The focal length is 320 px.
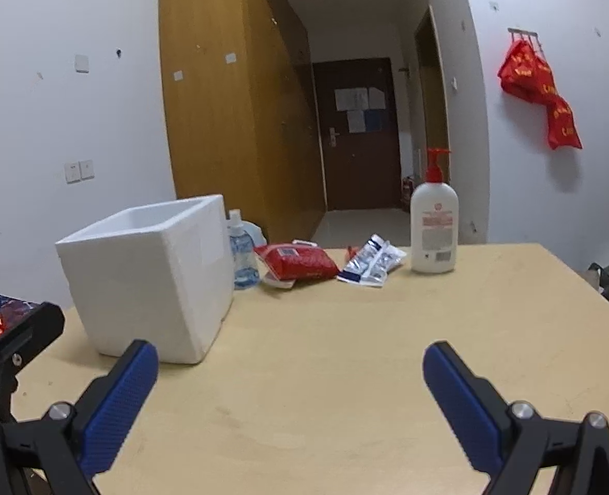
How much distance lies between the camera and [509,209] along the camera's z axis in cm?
145.2

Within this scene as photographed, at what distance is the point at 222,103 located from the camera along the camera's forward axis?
5.448 feet

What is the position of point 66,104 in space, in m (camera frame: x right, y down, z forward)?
(-1.033, -0.636, 0.994)

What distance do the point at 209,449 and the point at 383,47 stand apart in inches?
175.25

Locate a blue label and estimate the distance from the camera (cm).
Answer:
[242, 256], 50.8 cm

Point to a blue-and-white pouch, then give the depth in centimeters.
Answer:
(371,260), 52.9 centimeters

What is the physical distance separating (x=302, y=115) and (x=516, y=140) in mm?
2170

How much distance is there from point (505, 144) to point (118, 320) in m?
1.756

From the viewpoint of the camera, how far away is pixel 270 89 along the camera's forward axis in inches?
77.77

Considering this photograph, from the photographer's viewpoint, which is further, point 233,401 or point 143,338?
point 143,338

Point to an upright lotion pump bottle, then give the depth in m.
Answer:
(433, 220), 0.465 m

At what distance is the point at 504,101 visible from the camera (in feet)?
4.191

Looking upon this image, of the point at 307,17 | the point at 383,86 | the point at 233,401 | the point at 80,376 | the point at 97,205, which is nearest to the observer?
the point at 233,401

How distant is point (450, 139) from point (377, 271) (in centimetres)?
206.3

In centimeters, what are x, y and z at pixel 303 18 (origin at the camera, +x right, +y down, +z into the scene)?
(2.5, -281.6, 315.7)

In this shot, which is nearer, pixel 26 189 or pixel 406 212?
pixel 26 189

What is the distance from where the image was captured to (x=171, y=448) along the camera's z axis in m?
0.214

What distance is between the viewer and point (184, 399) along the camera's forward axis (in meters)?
0.274

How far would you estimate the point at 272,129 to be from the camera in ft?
6.573

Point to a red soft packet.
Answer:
(298, 263)

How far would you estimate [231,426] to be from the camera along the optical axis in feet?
0.791
